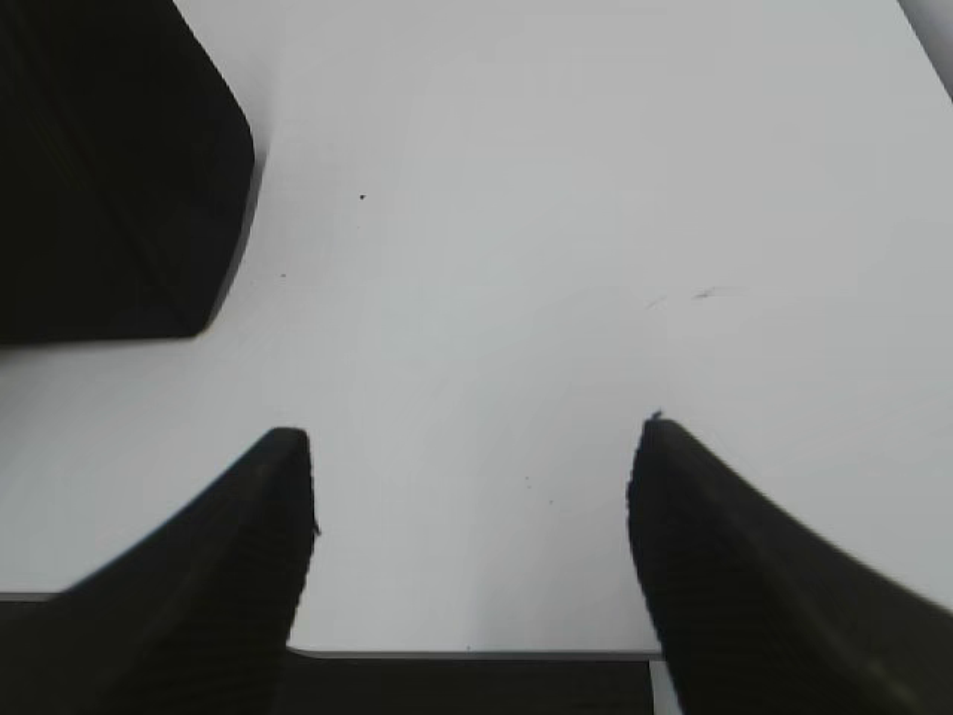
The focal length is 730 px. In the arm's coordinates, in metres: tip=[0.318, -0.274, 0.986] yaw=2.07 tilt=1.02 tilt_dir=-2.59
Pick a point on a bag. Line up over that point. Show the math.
Bag: pixel (110, 164)
Where the gripper would land: (512, 675)
Offset right in the picture ≈ -0.170 m
Offset up in the picture ≈ 0.207 m
Picture right, in the arm's axes = (cos(yaw), sin(yaw)) = (cos(2.07), sin(2.07)) = (-0.479, 0.878)
Picture up, in the arm's axes = (-sin(yaw), cos(yaw)) = (-0.878, -0.479)
Move = offset right × picture right + offset up × picture up = -0.170 × (-0.479, 0.878) + 0.207 × (-0.878, -0.479) = (-0.100, -0.248) m
Target = tip + move = (0.318, -0.274) + (-0.100, -0.248) = (0.218, -0.522) m
Length of the move = √((-0.100)² + (-0.248)²) = 0.267 m
Lined up before moving (within 0.02 m)? 0.267 ≥ 0.02, so no
